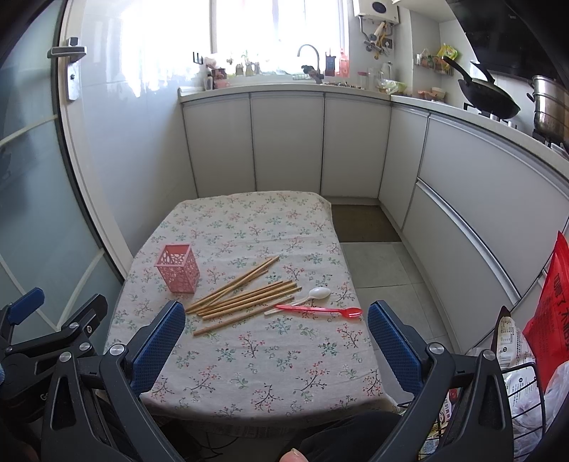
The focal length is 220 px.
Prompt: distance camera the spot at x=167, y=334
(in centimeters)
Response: 9.1 cm

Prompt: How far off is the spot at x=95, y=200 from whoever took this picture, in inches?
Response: 15.6 in

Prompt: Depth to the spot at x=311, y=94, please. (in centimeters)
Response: 97.6 cm

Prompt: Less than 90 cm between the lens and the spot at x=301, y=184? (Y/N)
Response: N

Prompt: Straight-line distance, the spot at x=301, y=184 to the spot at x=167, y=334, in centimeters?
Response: 130.6 cm

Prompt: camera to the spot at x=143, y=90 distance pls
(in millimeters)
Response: 636 mm

